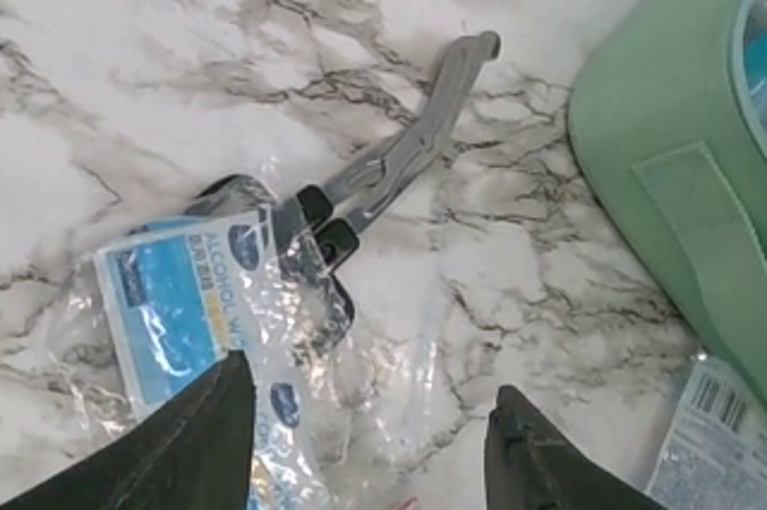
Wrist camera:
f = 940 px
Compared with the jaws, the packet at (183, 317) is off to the left.
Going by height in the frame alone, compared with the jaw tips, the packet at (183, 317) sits higher.
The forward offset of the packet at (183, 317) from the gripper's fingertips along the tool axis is 8.8 centimetres.
